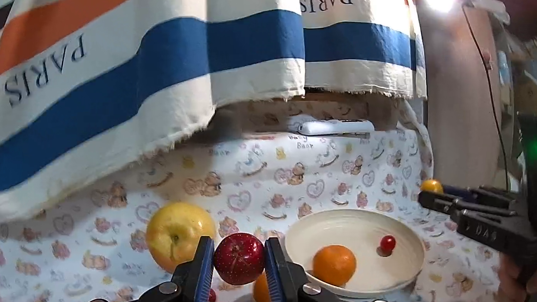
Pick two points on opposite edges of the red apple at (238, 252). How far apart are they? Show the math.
Physical size ~ 2.8 cm
Edge pixels: (238, 286), (239, 232)
Apparent size = sqrt((239 - 238)**2 + (286 - 232)**2) = 54 px
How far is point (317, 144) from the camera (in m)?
0.354
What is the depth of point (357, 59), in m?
0.297
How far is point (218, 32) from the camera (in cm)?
24.5
